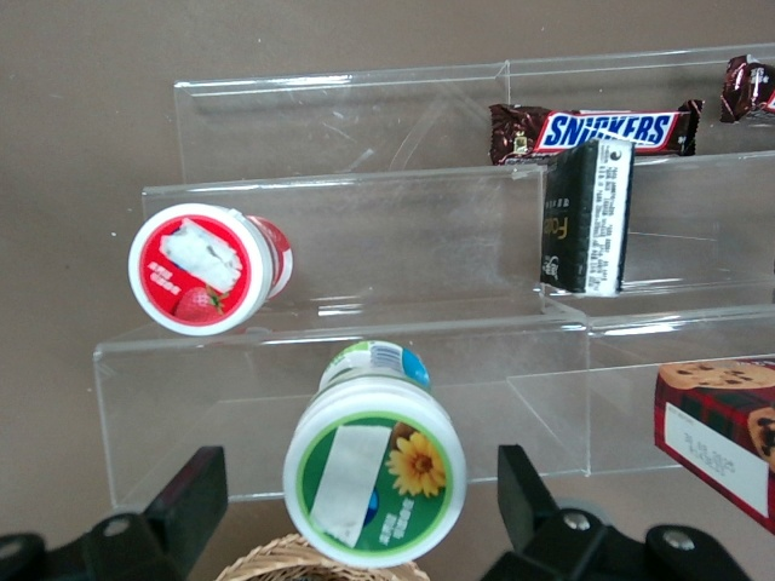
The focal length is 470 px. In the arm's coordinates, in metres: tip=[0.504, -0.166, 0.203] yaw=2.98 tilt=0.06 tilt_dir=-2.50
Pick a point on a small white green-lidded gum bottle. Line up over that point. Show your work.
Small white green-lidded gum bottle: at (374, 483)
Where the gripper would land: (363, 451)
Error right in the image ≈ 0.003 m
Error up in the image ≈ -0.001 m
Image right, in the arm's axes = (cos(yaw), sin(yaw)) = (cos(2.98), sin(2.98)) = (-0.987, 0.161)
Image up, in the arm's axes = (-sin(yaw), cos(yaw)) = (-0.161, -0.987)
Move = error right * image right + error up * image up = 0.003 * (-0.987, 0.161) + (-0.001) * (-0.161, -0.987) = (-0.003, 0.001) m
Target = tip + move = (0.504, -0.166) + (-0.003, 0.001) = (0.501, -0.165) m
Length of the move = sqrt((-0.003)^2 + 0.001^2) = 0.003 m
Lined up before moving (within 0.02 m)? 0.003 < 0.02, so yes
